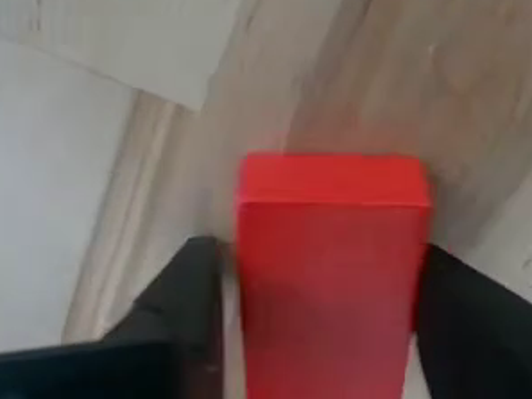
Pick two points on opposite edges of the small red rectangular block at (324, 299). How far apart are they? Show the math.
Actual size ~ 2.8 cm
Opposite edges: (243, 298), (415, 301)
Size in pixels = sqrt((415 - 243)**2 + (301 - 298)**2) = 172 px
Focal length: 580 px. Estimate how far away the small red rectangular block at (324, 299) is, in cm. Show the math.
Distance = focal length * actual size / size in pixels = 580 * 2.8 / 172 = 9.4 cm
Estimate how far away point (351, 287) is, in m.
0.095
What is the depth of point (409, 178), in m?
0.093
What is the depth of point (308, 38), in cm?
8.9
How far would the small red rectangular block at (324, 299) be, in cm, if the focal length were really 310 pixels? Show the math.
Distance = focal length * actual size / size in pixels = 310 * 2.8 / 172 = 5.0 cm
